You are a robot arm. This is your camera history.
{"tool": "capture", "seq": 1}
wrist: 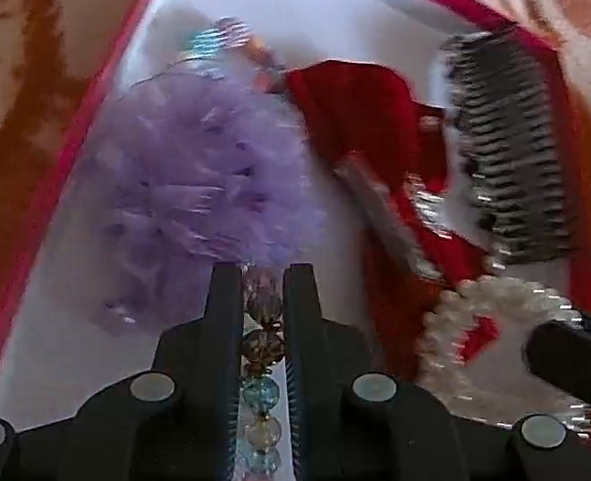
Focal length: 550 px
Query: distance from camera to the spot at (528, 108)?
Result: 23.9 centimeters
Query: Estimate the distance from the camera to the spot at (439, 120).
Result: 23.1 centimeters
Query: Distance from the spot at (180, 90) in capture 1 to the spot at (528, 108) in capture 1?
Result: 16.5 centimeters
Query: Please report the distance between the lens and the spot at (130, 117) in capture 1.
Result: 15.7 centimeters
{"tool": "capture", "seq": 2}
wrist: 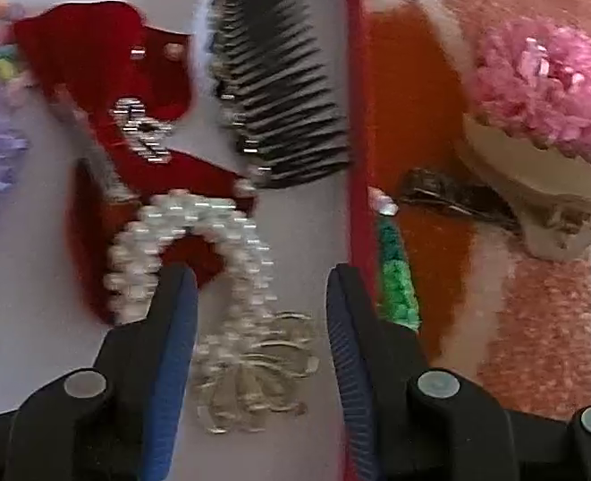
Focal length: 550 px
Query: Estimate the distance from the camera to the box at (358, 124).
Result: 21.9 centimeters
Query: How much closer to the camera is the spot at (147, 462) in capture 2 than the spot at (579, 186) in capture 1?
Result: 16.3 centimeters
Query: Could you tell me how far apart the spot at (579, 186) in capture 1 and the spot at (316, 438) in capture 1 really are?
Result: 21.1 centimeters
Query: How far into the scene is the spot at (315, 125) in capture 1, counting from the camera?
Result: 20.2 centimeters
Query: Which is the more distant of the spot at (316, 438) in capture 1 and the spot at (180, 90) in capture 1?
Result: The spot at (180, 90) in capture 1
